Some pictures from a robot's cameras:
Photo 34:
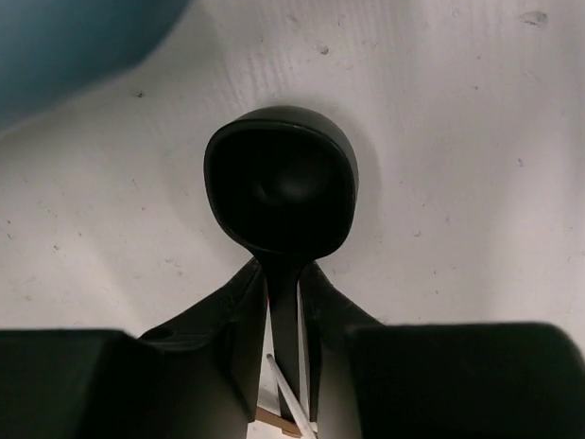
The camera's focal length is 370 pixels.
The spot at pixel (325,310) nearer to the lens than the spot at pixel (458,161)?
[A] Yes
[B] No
[A]
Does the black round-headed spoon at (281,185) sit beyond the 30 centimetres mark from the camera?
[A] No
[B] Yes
[A]
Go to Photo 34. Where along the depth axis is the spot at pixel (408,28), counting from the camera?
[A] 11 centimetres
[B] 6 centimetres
[A]
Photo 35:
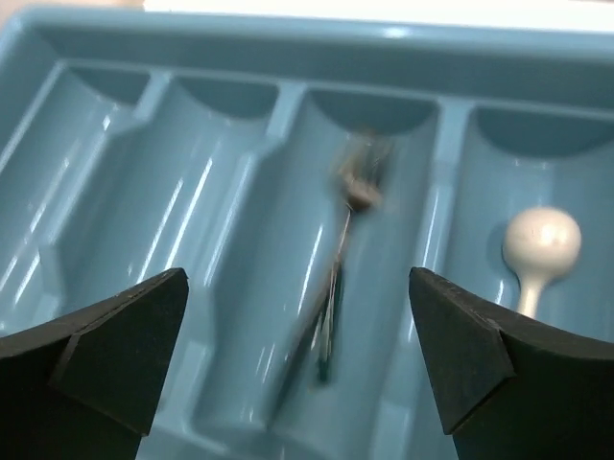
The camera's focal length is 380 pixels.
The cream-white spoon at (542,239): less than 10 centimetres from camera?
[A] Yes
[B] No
[B]
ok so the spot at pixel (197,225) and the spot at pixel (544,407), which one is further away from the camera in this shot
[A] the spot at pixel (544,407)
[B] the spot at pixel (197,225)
[B]
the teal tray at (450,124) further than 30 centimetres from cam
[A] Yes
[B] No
[B]
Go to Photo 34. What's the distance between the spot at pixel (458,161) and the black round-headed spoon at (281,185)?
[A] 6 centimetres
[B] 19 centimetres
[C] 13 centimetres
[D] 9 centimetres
[A]
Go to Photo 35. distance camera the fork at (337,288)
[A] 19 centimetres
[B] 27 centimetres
[B]
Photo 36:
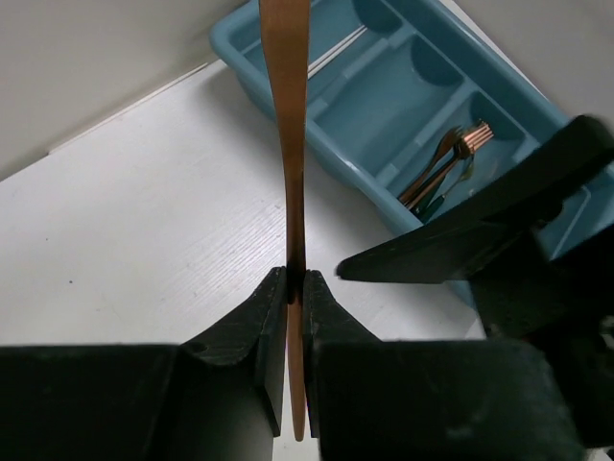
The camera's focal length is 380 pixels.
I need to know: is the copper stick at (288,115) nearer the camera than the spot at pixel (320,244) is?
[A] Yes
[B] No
[A]
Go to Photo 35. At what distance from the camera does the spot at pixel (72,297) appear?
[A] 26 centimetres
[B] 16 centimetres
[A]
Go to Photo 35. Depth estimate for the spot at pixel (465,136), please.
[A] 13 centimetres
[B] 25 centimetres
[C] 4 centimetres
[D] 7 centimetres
[B]
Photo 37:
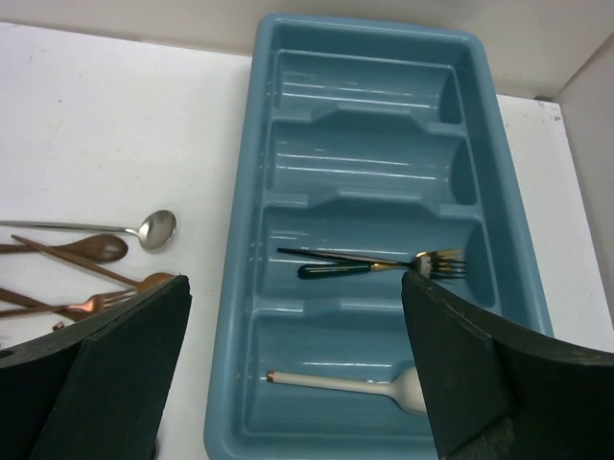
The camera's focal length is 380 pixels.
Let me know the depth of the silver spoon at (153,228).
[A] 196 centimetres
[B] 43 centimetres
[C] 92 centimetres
[B]
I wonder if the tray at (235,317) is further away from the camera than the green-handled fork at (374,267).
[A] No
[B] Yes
[A]
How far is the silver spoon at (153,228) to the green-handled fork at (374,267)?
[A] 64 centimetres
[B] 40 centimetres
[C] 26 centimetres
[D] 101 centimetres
[C]
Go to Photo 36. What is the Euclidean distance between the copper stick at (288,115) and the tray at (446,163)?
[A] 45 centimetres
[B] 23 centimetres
[A]
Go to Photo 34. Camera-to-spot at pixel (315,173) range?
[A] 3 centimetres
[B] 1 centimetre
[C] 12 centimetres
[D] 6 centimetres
[C]
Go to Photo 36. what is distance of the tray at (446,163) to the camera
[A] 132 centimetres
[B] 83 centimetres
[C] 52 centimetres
[C]
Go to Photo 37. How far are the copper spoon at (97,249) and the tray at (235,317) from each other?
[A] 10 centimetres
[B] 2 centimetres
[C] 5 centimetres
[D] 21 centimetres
[D]
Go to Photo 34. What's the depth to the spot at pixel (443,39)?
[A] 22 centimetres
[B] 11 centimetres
[B]
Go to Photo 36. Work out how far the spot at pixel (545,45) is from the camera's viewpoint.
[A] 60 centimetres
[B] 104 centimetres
[A]
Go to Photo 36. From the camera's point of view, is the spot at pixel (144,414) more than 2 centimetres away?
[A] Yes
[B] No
[A]
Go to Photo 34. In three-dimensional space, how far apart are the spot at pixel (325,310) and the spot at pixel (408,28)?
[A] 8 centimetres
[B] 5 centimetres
[A]
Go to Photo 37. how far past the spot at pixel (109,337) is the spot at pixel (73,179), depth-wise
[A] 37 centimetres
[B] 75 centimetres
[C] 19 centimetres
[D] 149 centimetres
[A]
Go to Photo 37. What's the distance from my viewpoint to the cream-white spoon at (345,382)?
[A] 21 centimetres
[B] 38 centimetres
[B]
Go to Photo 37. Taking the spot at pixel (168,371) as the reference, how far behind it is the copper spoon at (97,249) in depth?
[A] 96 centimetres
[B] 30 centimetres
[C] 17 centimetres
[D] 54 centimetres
[B]
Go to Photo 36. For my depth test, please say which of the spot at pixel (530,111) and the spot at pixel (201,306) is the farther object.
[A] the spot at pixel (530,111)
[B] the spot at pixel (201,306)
[A]
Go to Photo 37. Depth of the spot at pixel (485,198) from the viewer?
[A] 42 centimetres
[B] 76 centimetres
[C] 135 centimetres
[A]
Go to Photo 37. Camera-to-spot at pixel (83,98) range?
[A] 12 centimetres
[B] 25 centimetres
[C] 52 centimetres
[C]
